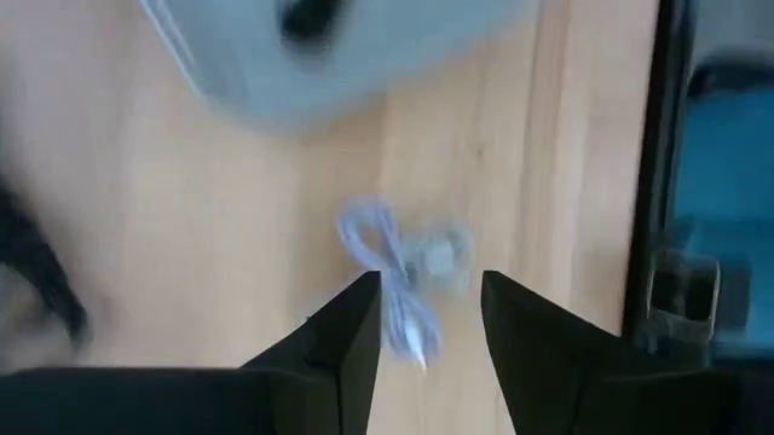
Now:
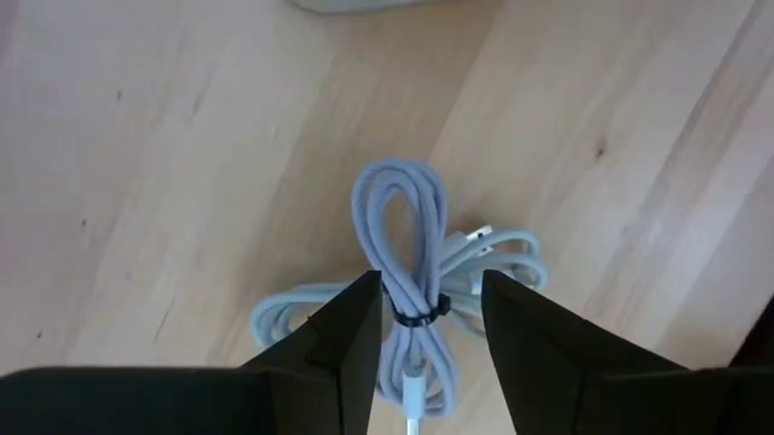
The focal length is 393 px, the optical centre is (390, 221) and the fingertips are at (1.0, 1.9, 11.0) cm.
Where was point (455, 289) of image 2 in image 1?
[414, 257]
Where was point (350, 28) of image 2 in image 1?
[304, 136]
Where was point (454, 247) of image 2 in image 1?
[405, 239]
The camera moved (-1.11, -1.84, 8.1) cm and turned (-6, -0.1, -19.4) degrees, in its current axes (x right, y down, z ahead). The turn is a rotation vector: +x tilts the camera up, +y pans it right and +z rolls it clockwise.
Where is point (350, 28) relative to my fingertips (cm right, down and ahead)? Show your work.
Same point in image 1: (304, 136)
Lens distortion: small
Corrected for the turn = (304, 136) rotated by (6, 0.1, 19.4) degrees = (343, 68)
Disparity in y = 68 − 28 = 40 px
Pixels from centre = 68 − 221 = -153 px
Depth = (focal length × move down − pixels from centre × move ahead) ÷ disparity = (393 × (-1.84) − (-153) × 8.1) ÷ 40 = (-723.12 − (-1239.3)) ÷ 40 = 516.18 ÷ 40 = 12.9 cm
Right of the camera = (x − centre x) × depth ÷ focal length = (350 − 390) × 12.9 ÷ 393 = -1.3 cm
Down from the camera = (y − centre y) × depth ÷ focal length = (28 − 221) × 12.9 ÷ 393 = -6.3 cm
Offset = (right, down, depth) − fingertips = (-1.3, -6.3, 12.9) − (1.0, 1.9, 11.0) = (-2.3, -8.2, 1.9) cm
Would closing now pinch that exact spot? no
